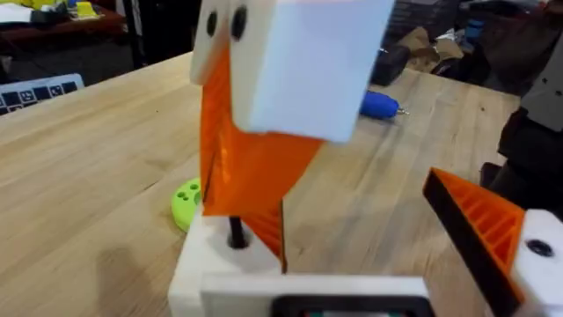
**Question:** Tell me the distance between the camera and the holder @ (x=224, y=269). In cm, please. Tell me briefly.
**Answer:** Close to 11.6 centimeters.

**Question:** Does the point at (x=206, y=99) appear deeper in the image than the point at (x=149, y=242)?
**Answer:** no

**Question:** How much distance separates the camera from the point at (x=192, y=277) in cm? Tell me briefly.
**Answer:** Close to 11.3 centimeters.

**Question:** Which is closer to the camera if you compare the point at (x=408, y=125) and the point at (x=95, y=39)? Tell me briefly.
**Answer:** The point at (x=408, y=125), I think.

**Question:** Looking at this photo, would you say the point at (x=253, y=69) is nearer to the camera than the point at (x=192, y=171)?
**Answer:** yes

